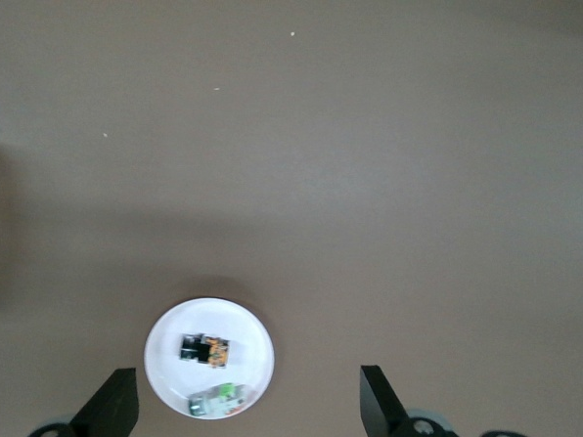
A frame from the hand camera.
> Please give the horizontal and the vertical move that line up the jaws with the white plate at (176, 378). Use m.
The end effector points straight at the white plate after shifting 0.130 metres left and 0.199 metres down.
> Would moving the gripper 0.19 metres in its pointing direction leave it still before the white plate?
Yes.
